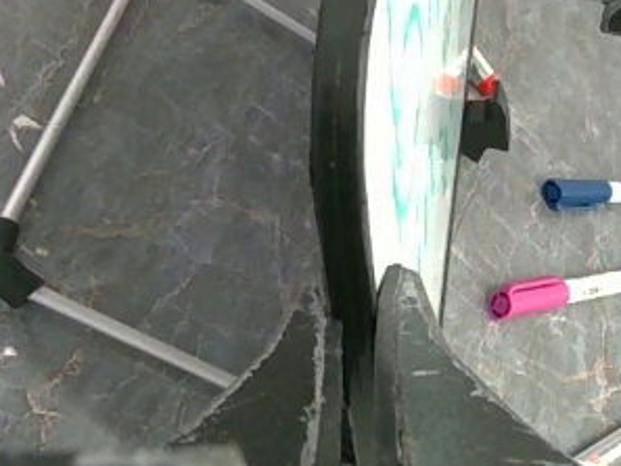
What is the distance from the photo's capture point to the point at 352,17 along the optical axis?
9.7 centimetres

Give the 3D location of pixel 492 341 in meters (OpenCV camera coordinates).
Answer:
(0.071, 0.042, 0.352)

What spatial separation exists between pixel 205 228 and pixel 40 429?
3.32 inches

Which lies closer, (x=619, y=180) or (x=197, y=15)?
(x=197, y=15)

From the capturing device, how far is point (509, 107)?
42.4 cm

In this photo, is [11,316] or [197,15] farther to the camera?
[197,15]

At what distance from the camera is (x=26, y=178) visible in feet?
0.882

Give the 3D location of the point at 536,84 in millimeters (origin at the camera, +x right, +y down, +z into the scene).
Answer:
(114, -75, 447)

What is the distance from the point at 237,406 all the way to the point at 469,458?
0.090 ft

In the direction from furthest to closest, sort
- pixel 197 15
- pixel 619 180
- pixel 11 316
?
pixel 619 180
pixel 197 15
pixel 11 316

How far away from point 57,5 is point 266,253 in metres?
0.108

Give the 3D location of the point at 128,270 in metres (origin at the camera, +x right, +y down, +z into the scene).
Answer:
(-0.054, 0.011, 0.278)

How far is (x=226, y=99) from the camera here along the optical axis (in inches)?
12.90

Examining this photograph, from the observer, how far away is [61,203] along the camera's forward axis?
275 millimetres

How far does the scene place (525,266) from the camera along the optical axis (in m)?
0.382

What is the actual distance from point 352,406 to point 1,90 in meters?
0.219

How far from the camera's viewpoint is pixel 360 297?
0.113m

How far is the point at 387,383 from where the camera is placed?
0.099 metres

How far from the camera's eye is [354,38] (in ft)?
0.314

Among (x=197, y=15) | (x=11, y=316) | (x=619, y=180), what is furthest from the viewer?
(x=619, y=180)

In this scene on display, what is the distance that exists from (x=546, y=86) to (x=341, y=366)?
14.91 inches

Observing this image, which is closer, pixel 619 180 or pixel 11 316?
pixel 11 316
